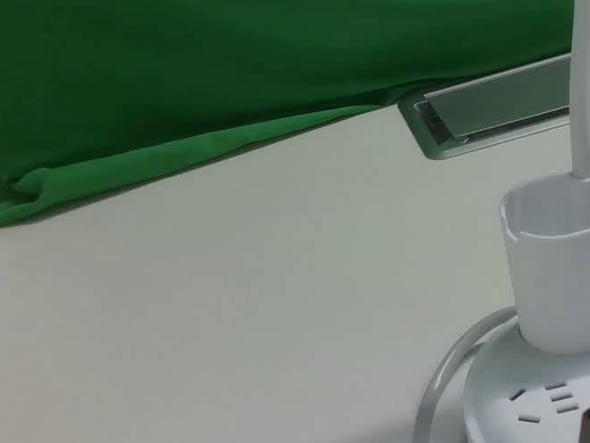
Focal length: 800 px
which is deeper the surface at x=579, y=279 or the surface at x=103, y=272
The surface at x=103, y=272
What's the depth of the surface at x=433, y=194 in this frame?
49.0 cm
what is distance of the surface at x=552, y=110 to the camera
53.0 cm
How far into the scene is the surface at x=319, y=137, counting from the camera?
59.7 cm
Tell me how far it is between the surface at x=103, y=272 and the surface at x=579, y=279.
33.1 cm
